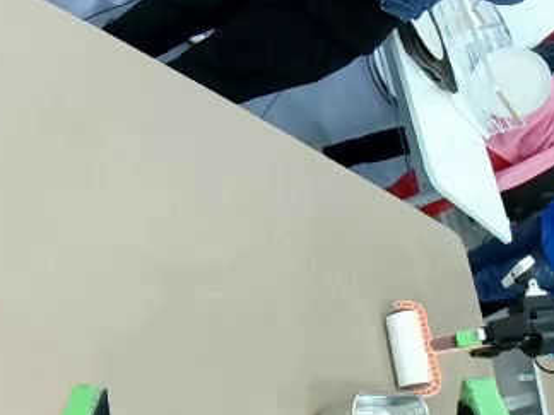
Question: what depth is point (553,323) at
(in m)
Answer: 0.82

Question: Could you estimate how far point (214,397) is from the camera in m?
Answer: 0.53

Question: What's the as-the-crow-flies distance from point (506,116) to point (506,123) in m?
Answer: 0.03

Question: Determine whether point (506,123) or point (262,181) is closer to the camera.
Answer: point (262,181)

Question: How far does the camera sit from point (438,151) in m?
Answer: 1.38

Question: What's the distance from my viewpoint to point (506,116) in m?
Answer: 1.80

